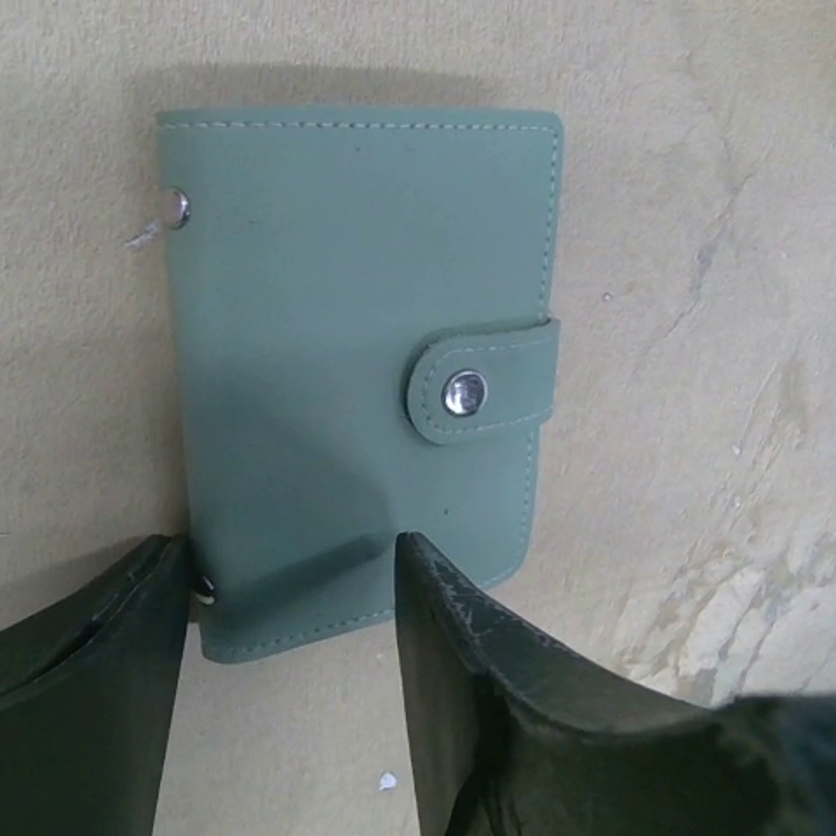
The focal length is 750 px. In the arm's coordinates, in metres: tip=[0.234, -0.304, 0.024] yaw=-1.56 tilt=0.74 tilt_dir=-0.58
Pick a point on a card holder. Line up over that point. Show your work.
Card holder: pixel (361, 248)
Where the gripper would land: (289, 551)
Gap right in the picture ≈ 0.012 m
Gap up in the picture ≈ 0.059 m
Picture right, in the arm's axes = (cos(yaw), sin(yaw)) = (cos(-1.56), sin(-1.56)) = (0.011, -1.000)
Picture up, in the arm's axes = (-sin(yaw), cos(yaw)) = (1.000, 0.011)
Move = gap right × picture right + gap up × picture up = 0.012 × (0.011, -1.000) + 0.059 × (1.000, 0.011) = (0.059, -0.011) m
Goal = tip + move = (0.234, -0.304) + (0.059, -0.011) = (0.293, -0.315) m
Distance to move = √(0.059² + (-0.011)²) = 0.060 m
Lined up before the move (within 0.02 m)? 0.060 ≥ 0.02, so no
